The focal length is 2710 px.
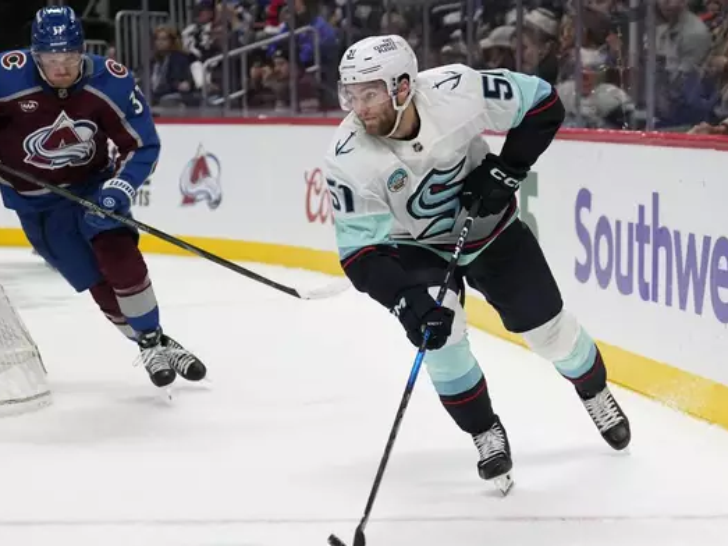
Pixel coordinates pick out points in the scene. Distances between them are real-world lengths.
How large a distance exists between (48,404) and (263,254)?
768 cm

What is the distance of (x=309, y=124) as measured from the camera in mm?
15725

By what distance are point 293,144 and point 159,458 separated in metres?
8.72

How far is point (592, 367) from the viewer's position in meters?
7.08

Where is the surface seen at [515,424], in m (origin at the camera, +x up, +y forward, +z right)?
(-0.45, 8.01, 0.45)

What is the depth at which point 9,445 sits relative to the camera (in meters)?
7.70

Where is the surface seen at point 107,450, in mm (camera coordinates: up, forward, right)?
(-498, 7596, -718)

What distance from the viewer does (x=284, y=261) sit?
52.9ft

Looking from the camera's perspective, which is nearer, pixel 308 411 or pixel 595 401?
pixel 595 401

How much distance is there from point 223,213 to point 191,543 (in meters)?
11.4

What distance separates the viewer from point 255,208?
1669 centimetres

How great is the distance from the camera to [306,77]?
16499 mm

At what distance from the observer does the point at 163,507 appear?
20.8 ft

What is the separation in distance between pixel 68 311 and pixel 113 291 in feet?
12.3

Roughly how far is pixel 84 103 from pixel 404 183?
2.76 m

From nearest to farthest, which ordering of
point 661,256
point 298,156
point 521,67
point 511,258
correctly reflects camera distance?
point 511,258, point 661,256, point 521,67, point 298,156

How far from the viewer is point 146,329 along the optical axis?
29.6 feet

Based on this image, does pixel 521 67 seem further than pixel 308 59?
No

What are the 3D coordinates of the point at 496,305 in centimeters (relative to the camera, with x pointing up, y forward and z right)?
(-8, 700, 34)

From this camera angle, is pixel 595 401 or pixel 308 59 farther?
pixel 308 59

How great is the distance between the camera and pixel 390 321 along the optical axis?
470 inches

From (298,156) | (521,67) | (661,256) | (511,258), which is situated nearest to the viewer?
(511,258)

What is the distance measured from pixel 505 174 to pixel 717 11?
8.89ft
